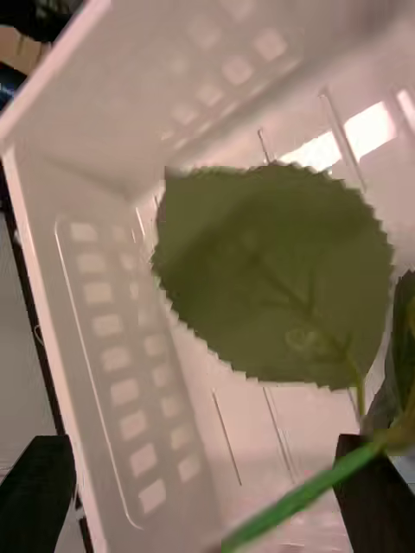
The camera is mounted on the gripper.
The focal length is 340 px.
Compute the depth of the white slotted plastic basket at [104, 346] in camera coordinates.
approx. 245mm

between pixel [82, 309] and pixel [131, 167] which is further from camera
pixel [131, 167]

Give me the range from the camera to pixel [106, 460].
approx. 220mm

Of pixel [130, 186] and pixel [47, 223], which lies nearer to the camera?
pixel [47, 223]

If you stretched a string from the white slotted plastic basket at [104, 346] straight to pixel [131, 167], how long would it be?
approx. 148mm

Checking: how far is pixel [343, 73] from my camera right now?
approx. 212mm

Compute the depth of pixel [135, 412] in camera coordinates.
approx. 246mm

